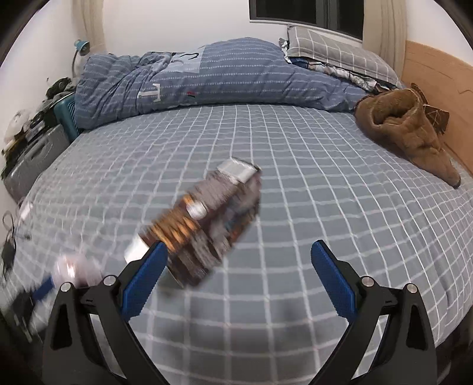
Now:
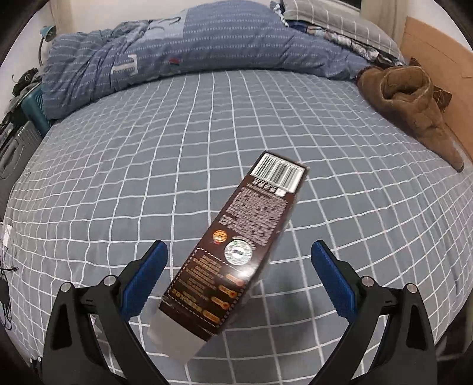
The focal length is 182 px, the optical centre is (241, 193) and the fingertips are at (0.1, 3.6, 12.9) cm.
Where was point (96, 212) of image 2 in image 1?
[113, 202]
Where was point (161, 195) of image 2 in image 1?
[166, 194]
